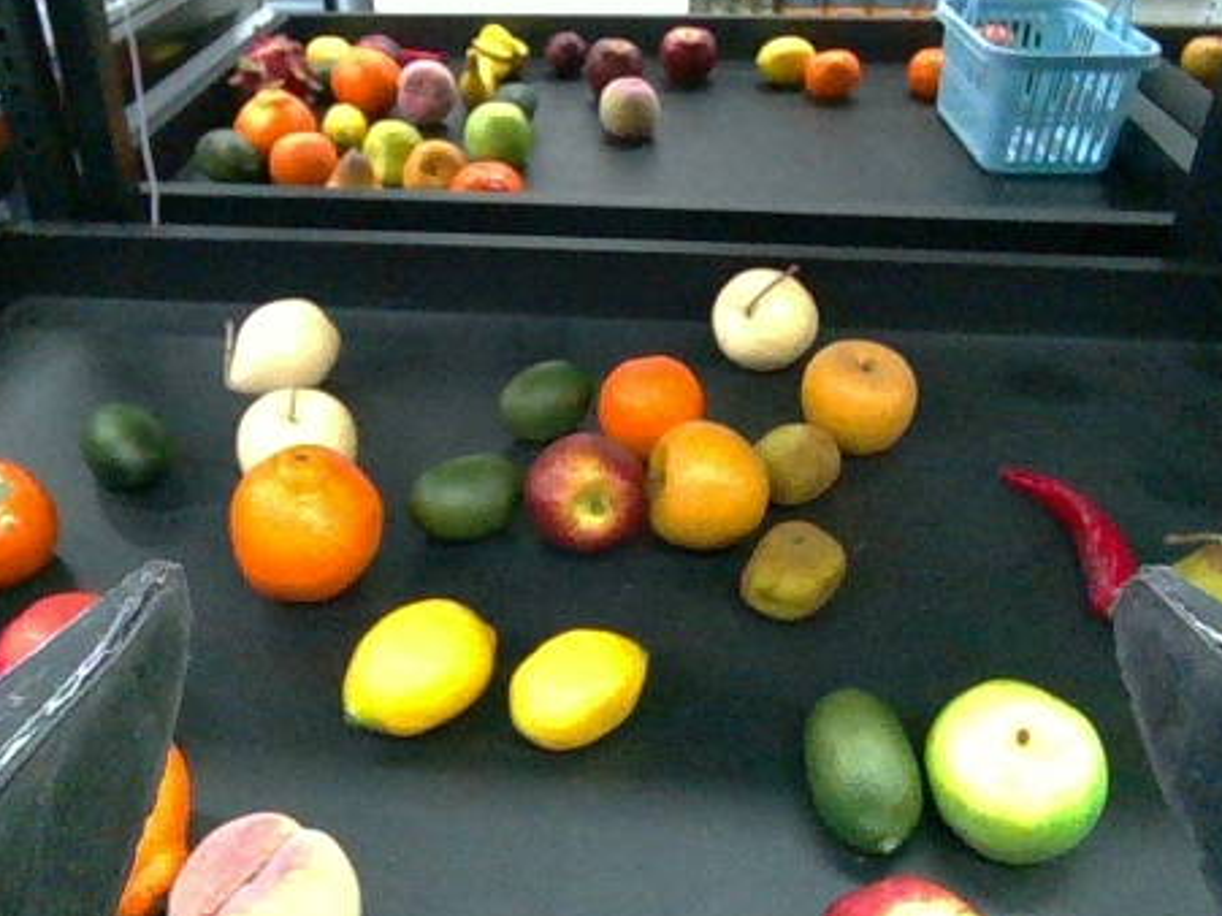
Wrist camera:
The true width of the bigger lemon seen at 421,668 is 7.6 cm.
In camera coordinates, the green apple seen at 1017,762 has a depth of 53.5 cm.
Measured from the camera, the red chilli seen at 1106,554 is 72.5 cm away.
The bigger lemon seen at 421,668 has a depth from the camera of 59.9 cm.
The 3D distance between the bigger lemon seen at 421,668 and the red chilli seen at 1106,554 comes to 46.6 cm.
